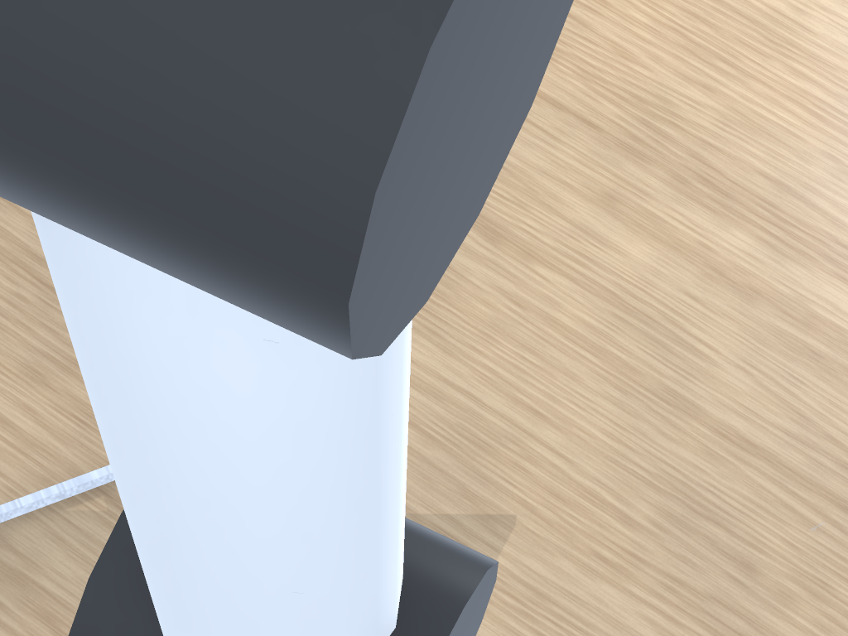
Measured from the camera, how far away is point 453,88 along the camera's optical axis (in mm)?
246

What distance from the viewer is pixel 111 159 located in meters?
0.24

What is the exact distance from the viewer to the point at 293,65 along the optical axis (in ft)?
0.76

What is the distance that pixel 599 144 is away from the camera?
82.7 centimetres

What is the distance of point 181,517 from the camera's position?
383 mm

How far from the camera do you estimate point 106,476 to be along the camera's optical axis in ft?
2.36

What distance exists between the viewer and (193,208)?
9.61 inches

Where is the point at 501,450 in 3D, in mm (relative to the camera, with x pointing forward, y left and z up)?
(746, -26, -45)

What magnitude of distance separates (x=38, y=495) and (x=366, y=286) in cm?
48.2

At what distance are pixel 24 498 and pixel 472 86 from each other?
481 mm

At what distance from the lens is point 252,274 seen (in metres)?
0.25

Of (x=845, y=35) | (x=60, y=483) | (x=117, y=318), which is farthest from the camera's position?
(x=845, y=35)

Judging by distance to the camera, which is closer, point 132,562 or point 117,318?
point 117,318

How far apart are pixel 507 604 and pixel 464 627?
0.19 meters

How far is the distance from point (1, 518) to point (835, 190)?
0.33 meters

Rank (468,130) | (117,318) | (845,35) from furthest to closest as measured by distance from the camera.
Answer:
(845,35), (117,318), (468,130)

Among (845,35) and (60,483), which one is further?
(845,35)

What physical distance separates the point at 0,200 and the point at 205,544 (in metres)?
0.41

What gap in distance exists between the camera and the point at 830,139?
841 millimetres

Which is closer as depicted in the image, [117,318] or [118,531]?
[117,318]

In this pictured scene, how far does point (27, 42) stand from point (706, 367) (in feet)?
1.82

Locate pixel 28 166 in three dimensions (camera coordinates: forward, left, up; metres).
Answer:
(0.252, 0.045, 0.017)

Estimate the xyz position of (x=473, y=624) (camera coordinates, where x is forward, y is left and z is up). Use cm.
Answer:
(54.2, -1.2, -7.5)
